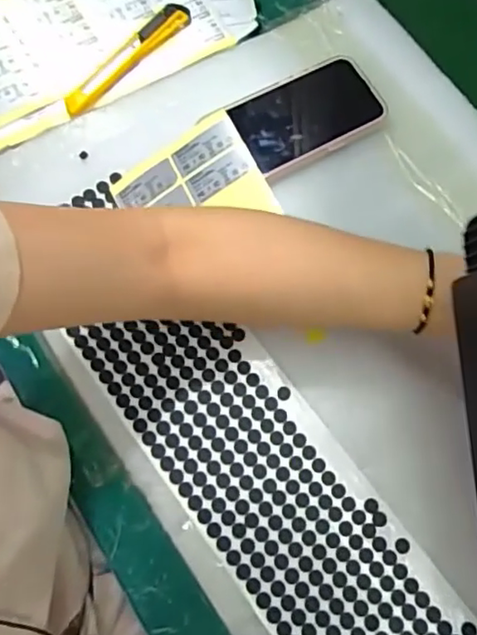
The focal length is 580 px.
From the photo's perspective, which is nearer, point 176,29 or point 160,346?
point 160,346

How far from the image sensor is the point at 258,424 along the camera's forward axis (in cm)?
41.7

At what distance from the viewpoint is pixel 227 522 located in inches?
15.67

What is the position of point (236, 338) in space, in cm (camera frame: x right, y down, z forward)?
(0.1, 1.6, 43.5)

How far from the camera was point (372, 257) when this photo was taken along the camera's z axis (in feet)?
1.16

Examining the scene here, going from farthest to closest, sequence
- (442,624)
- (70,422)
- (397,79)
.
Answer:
(397,79) > (70,422) > (442,624)

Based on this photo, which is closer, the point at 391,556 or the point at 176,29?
the point at 391,556

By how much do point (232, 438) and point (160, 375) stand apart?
6.9 centimetres

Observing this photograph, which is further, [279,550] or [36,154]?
[36,154]

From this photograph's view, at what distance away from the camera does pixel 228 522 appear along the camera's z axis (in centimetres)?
39.8

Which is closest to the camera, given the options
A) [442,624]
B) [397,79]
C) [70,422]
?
[442,624]

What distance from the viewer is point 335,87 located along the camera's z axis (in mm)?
485

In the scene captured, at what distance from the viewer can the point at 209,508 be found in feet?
1.32

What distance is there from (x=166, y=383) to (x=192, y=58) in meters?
0.29

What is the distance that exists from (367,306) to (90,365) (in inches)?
8.16

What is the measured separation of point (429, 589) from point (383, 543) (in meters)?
0.04

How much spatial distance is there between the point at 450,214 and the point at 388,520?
0.806 feet

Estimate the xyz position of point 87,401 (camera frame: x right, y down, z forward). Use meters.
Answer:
(-0.103, 0.059, 0.434)

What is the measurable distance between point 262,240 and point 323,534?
200 millimetres

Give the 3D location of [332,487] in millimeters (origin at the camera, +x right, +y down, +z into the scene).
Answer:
(67, 117, 400)

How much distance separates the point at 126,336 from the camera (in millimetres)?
443

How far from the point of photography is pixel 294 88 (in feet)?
1.61

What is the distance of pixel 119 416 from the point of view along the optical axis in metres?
0.42
